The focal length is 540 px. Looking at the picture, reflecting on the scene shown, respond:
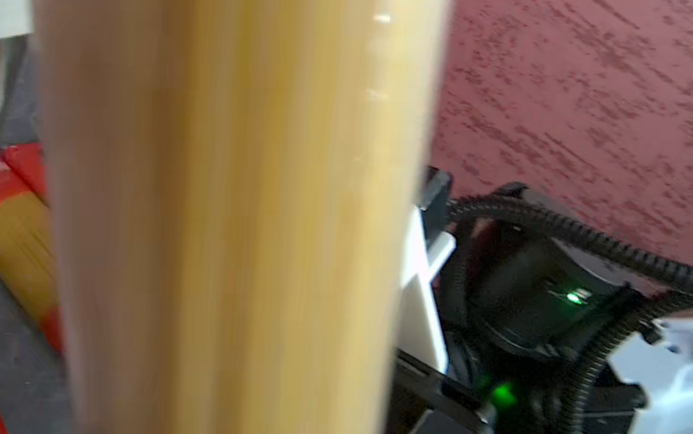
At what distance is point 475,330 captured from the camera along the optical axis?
313 millimetres

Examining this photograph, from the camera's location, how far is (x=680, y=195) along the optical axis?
70.9 centimetres

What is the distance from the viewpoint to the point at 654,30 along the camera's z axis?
639mm

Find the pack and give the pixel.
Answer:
(231, 151)

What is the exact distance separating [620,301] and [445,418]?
0.392 feet

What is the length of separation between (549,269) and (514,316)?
0.093 ft

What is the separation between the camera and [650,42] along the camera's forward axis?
64.4cm

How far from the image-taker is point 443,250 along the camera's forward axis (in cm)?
24.3

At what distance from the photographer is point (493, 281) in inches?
11.84

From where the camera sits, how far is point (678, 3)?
625 millimetres

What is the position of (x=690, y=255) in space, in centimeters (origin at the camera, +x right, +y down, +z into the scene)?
(36.6, 3.0, 73.6)

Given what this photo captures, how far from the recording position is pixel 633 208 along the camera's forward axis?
72.4 cm

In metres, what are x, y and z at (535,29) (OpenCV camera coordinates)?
(0.201, -0.199, 0.651)
